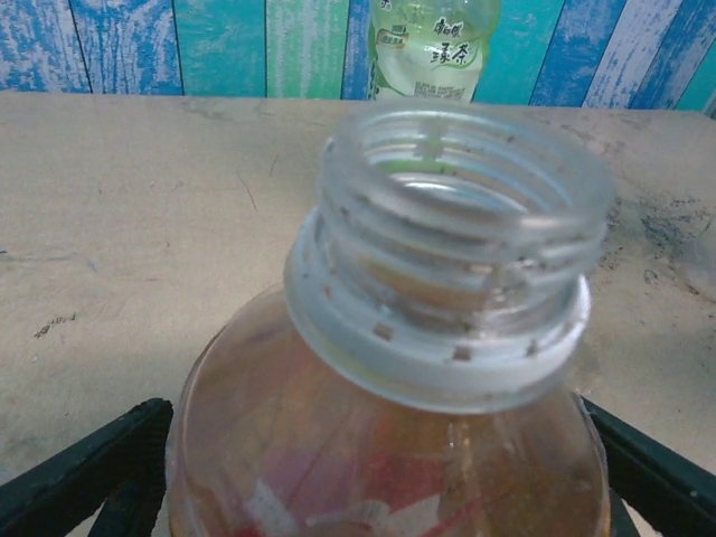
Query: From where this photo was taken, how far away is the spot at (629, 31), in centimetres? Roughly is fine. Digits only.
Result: 61
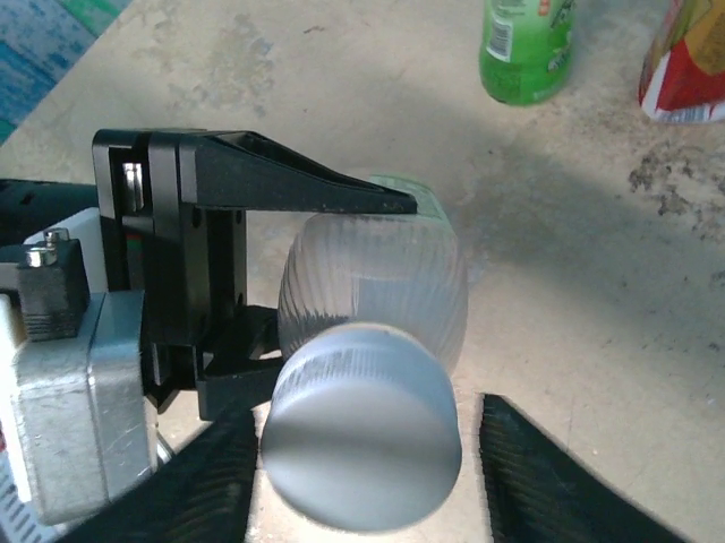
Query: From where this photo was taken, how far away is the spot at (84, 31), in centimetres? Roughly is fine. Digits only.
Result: 58
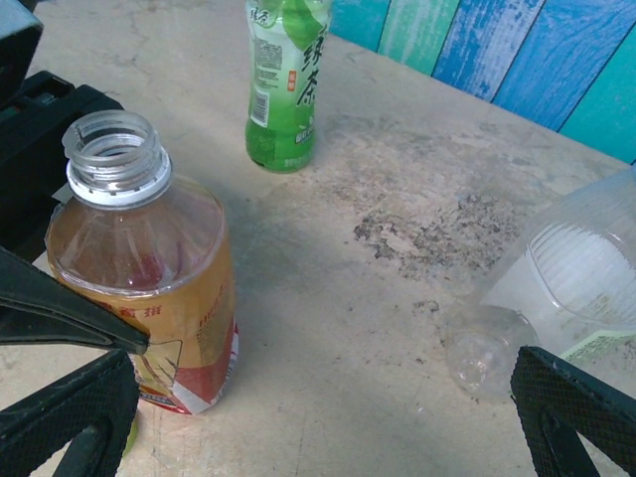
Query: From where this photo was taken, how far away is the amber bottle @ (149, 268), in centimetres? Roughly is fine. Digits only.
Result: 14
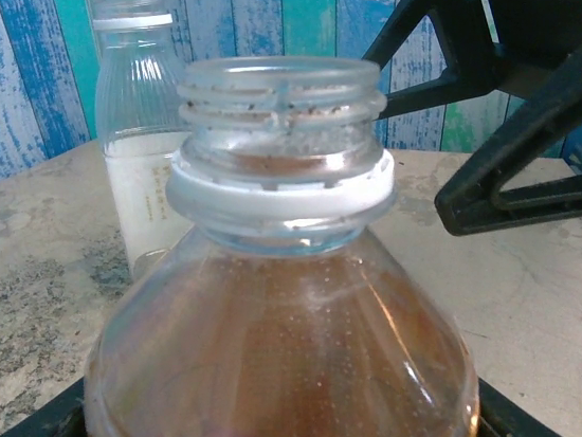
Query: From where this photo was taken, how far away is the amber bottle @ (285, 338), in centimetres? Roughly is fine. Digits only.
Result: 6
